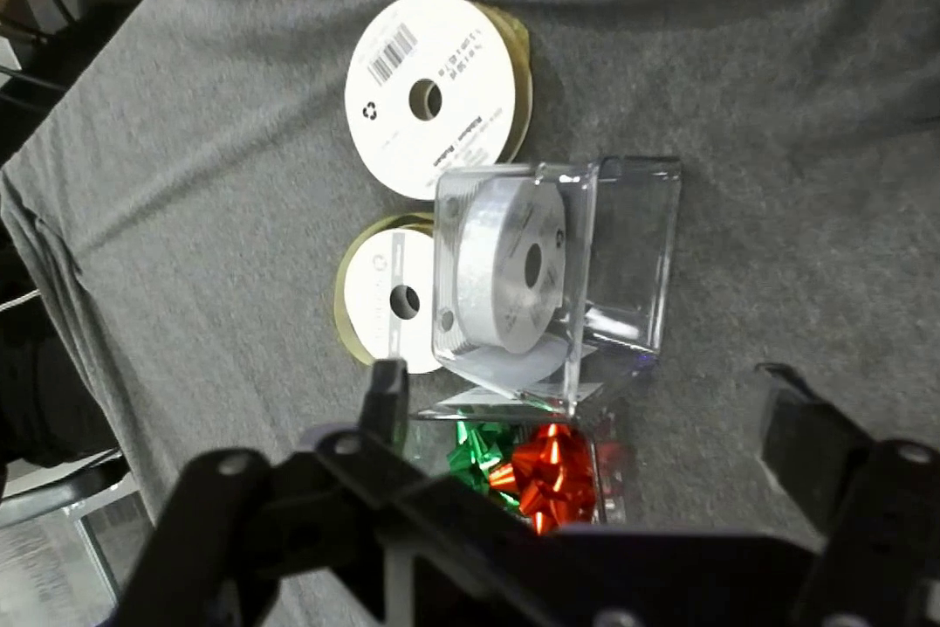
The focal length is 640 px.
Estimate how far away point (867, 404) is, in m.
0.28
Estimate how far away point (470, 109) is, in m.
0.32
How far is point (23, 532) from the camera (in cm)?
220.9
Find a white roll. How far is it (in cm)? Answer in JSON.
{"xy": [512, 232], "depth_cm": 25.7}
